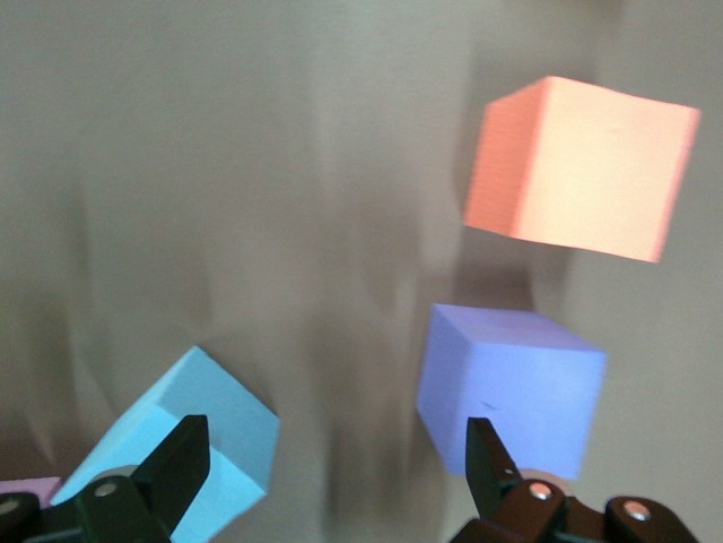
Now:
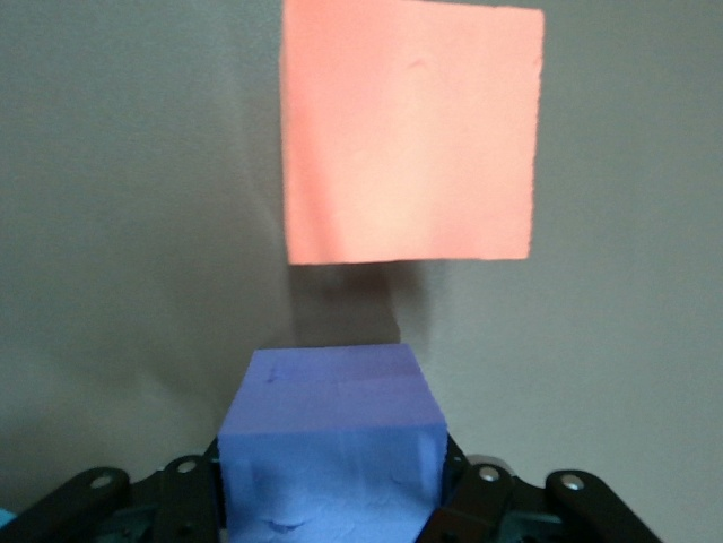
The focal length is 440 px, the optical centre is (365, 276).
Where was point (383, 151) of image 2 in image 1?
[582, 179]
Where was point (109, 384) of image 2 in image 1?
[321, 304]
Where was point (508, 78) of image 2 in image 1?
[665, 147]
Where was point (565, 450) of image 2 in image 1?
[626, 427]
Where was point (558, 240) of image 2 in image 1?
[652, 262]
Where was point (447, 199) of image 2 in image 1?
[612, 215]
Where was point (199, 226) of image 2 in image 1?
[408, 206]
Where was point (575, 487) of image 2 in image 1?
on the gripper
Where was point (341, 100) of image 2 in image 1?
[565, 145]
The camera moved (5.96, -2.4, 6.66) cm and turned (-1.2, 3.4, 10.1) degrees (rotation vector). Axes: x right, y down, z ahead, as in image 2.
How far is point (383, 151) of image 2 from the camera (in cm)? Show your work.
Match in image 1: (582, 179)
Lens distortion: small
Corrected for the turn = (582, 179) rotated by (1.2, -3.4, -10.1) degrees = (531, 138)
Parallax in x = 531 − 383 = 148 px
Pixels from centre = 531 − 365 = 166 px
Depth = (focal length × move right − pixels from centre × move ahead) ÷ parallax = (440 × 5.96 − 166 × 6.66) ÷ 148 = (2622.4 − 1105.56) ÷ 148 = 1516.84 ÷ 148 = 10.2 cm
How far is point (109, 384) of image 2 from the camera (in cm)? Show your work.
Match in image 1: (321, 304)
Lens distortion: small
Corrected for the turn = (321, 304) rotated by (1.2, -3.4, -10.1) degrees = (299, 305)
Parallax in x = 299 − 109 = 190 px
Pixels from centre = 299 − 365 = -66 px
Depth = (focal length × move right − pixels from centre × move ahead) ÷ parallax = (440 × 5.96 − (-66) × 6.66) ÷ 190 = (2622.4 − (-439.56)) ÷ 190 = 3061.96 ÷ 190 = 16.1 cm
